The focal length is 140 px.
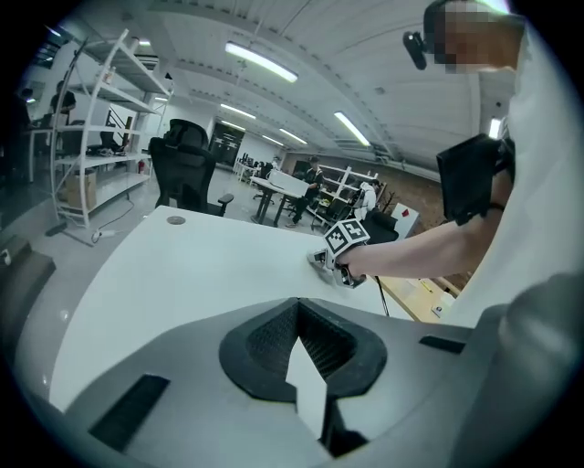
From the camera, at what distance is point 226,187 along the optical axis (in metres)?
3.990

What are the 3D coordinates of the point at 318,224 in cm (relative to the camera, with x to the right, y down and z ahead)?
(69.5, -23.0, 403.4)

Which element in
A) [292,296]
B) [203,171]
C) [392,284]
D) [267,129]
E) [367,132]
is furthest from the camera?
[267,129]

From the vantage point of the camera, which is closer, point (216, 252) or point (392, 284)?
point (216, 252)

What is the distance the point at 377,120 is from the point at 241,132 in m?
5.303

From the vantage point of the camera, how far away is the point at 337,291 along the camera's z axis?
1.220 ft

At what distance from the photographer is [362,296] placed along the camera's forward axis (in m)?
0.388

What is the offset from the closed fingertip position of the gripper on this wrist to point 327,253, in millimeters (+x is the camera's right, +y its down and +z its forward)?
(76, 2, 238)

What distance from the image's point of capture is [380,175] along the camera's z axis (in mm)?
3459

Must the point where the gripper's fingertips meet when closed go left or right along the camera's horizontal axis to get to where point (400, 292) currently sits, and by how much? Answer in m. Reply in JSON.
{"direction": "right", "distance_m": 0.464}

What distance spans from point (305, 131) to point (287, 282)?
5.671 metres

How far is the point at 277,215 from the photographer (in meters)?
2.673

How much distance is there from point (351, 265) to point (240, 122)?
6.938 metres

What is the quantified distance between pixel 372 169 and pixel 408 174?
3.502 feet

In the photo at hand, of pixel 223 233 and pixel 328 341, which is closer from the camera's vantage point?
pixel 328 341

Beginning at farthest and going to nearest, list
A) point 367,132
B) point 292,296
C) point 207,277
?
point 367,132 > point 292,296 > point 207,277

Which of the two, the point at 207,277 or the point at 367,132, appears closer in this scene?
the point at 207,277

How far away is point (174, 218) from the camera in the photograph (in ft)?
1.156

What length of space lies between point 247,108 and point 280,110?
4.632ft

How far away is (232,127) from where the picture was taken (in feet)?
15.694

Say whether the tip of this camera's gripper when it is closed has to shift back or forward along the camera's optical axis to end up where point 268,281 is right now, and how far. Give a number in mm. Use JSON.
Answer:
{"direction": "forward", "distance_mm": 202}

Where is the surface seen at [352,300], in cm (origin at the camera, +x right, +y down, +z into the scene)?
(16.7, 19.6, 35.6)

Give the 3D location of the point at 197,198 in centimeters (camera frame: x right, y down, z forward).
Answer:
(-64.0, -22.1, 79.0)

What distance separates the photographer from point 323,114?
2949 mm

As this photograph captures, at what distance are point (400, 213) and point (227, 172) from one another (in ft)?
21.406

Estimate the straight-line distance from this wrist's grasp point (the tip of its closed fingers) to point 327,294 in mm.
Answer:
272

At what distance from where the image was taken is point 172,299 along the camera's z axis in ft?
0.557
